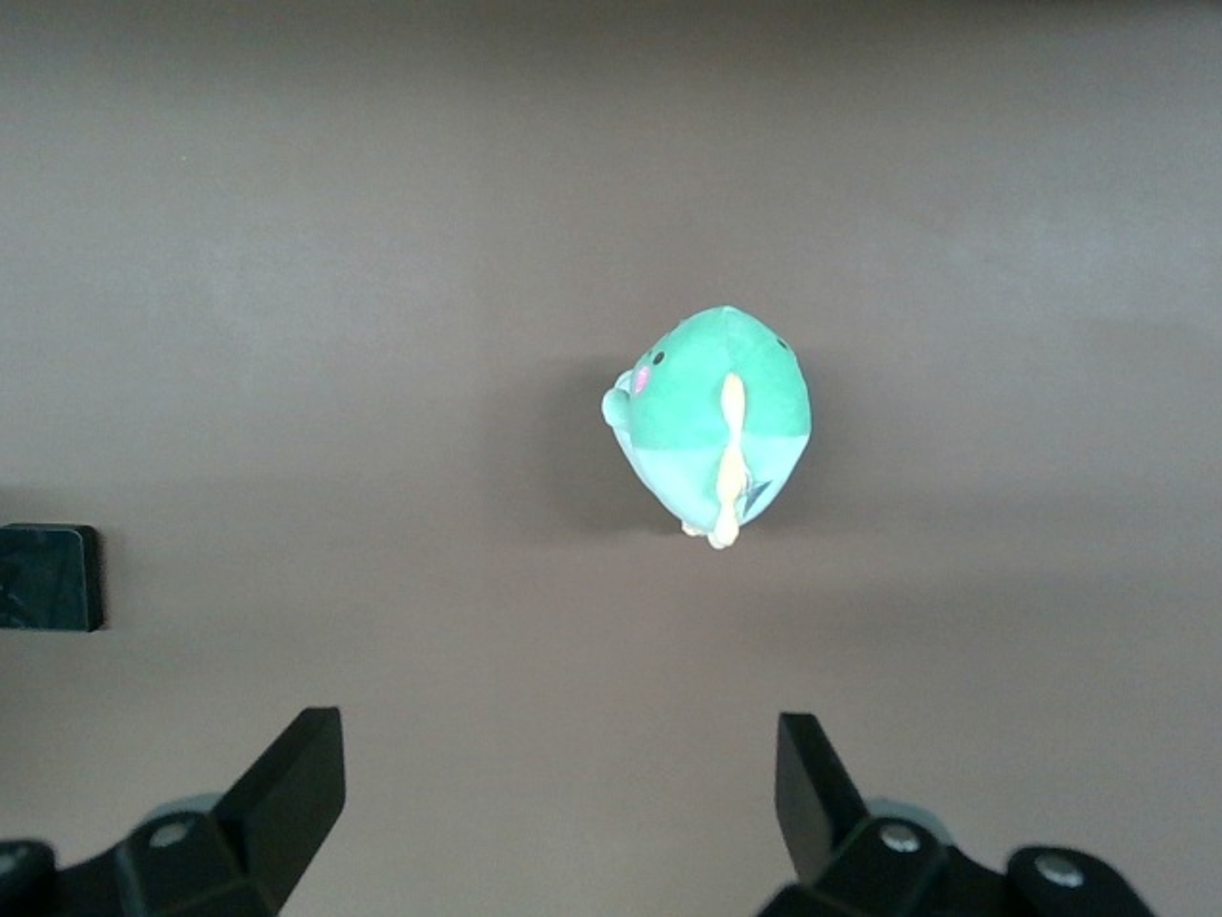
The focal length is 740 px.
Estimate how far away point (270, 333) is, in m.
0.560
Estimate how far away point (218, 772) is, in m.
0.605
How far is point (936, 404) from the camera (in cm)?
56.3
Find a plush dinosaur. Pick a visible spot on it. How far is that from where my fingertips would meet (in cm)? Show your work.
Where the fingertips would meet: at (567, 730), depth ≈ 16.4 cm
Plush dinosaur: at (711, 411), depth ≈ 38.8 cm
Ahead = object depth − fingertip depth = 38.8 − 16.4 = 22.4 cm
Right of the fingertips ≈ 6.1 cm
Down from the fingertips ≈ -8.6 cm
Total distance = √(ahead² + right² + down²) = √(22.4² + 6.1² + (-8.6)²) = 24.8 cm
